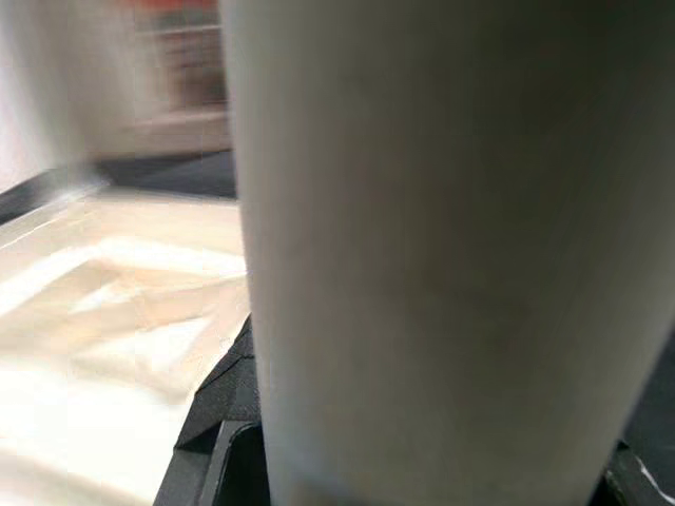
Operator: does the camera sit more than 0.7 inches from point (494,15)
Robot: Yes
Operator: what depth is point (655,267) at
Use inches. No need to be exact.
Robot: 2 inches
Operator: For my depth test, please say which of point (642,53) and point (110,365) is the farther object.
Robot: Point (110,365)
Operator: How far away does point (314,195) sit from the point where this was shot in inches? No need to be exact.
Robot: 2 inches
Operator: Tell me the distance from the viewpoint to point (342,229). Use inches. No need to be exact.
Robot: 2 inches
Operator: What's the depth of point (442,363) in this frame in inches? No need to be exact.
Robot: 2 inches
